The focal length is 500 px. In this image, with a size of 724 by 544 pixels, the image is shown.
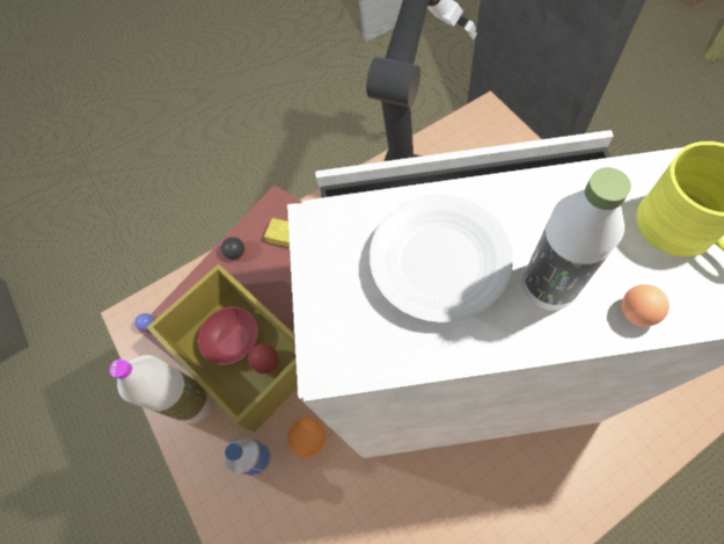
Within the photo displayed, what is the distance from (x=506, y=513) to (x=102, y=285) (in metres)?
2.03

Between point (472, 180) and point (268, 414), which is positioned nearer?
point (472, 180)

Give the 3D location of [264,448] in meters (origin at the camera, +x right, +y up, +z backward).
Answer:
(-0.199, -0.363, -1.047)

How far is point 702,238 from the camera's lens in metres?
0.48

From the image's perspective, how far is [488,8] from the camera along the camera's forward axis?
1.83 m

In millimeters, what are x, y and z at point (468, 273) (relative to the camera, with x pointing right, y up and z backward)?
(115, -1, -531)

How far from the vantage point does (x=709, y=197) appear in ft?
1.73

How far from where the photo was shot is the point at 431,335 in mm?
510

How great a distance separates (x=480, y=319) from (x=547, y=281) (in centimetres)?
8.3

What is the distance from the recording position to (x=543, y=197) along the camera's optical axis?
566mm

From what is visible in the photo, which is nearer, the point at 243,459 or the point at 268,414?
the point at 243,459

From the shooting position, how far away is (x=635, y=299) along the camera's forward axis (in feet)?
1.53

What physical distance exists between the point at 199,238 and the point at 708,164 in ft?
7.23

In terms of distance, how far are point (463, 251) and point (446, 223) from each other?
0.04 meters

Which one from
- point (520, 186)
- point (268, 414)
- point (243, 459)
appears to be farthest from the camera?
point (268, 414)

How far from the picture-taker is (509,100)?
2.02 m

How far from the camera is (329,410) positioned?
21.73 inches

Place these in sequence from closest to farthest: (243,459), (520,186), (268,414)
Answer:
1. (520,186)
2. (243,459)
3. (268,414)

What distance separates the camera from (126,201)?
2.53m

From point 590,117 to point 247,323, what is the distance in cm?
142.4

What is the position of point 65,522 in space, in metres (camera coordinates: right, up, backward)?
(-1.091, -0.924, -1.924)

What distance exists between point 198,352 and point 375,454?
1.573 ft
